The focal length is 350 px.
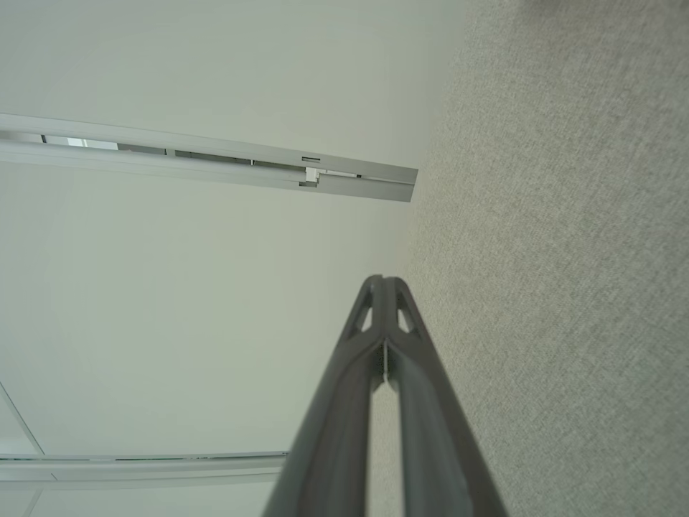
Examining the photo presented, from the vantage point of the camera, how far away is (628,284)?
0.462 feet

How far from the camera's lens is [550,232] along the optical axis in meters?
0.19

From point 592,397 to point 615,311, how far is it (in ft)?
0.14

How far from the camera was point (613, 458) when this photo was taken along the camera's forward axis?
0.466ft

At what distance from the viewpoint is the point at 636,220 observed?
0.14 metres

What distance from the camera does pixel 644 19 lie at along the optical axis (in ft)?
0.46

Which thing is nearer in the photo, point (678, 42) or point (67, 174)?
point (678, 42)

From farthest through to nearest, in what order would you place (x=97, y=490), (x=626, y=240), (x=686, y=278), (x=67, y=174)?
(x=97, y=490) > (x=67, y=174) > (x=626, y=240) > (x=686, y=278)

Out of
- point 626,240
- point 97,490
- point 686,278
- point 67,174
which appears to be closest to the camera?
point 686,278

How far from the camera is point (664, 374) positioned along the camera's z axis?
0.12 m

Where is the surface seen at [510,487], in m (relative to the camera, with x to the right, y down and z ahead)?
(0.103, 0.142, 0.210)

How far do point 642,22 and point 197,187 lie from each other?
22.28 inches

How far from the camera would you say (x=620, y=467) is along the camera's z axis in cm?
13.8

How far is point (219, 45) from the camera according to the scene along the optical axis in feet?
1.61

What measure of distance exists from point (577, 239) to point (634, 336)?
0.06m

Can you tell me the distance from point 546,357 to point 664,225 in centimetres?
9.1

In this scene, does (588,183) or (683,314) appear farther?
(588,183)

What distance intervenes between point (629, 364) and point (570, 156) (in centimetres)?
10.6

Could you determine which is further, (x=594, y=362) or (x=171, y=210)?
(x=171, y=210)

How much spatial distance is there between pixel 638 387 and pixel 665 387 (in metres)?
0.01

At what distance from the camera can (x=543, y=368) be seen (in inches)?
7.42

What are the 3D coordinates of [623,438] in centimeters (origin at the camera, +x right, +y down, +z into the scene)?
(11.8, 7.6, 13.8)

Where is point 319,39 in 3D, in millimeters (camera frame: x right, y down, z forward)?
(-36, -312, 502)
